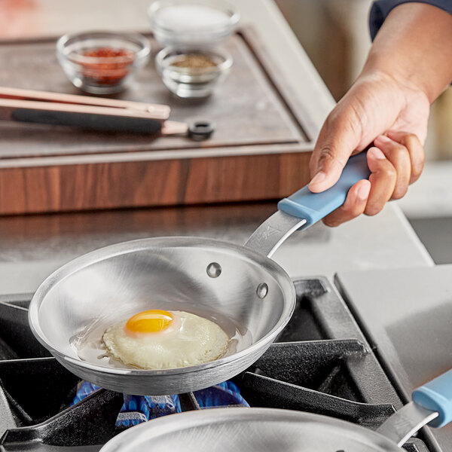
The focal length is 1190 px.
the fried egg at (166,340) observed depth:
779 mm
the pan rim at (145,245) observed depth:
829 mm
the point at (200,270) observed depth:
838 mm
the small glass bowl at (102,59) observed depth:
1175 mm
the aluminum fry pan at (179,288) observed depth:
849 mm
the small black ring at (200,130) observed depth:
1063 mm
